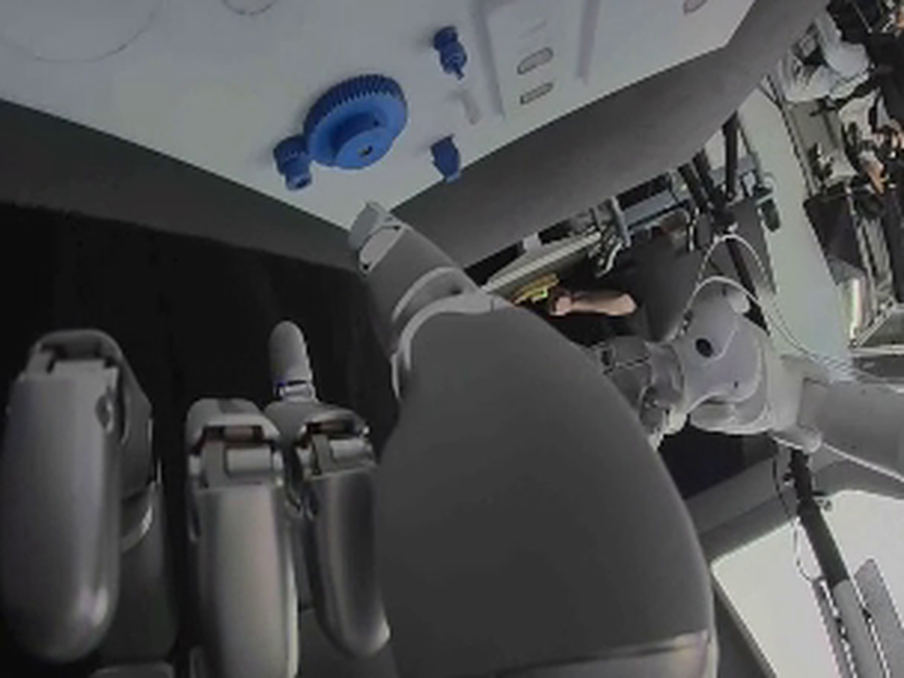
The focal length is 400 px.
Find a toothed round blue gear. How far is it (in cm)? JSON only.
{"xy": [358, 123], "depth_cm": 19.7}
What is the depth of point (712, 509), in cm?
204.6
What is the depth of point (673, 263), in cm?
138.3
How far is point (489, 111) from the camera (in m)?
0.26
